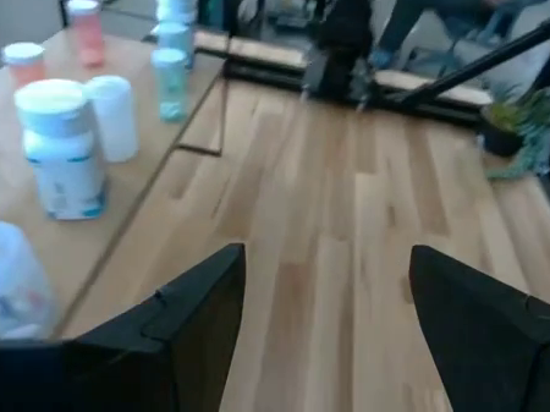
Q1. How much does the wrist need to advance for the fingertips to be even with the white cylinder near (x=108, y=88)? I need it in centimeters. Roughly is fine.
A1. 20 centimeters

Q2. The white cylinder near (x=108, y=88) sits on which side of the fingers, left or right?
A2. Left

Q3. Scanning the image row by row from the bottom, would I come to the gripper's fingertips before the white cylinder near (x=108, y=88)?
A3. Yes

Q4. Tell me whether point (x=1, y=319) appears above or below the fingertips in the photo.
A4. Below

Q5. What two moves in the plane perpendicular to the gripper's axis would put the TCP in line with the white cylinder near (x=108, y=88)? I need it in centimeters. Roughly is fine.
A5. 15 centimeters left and 3 centimeters up

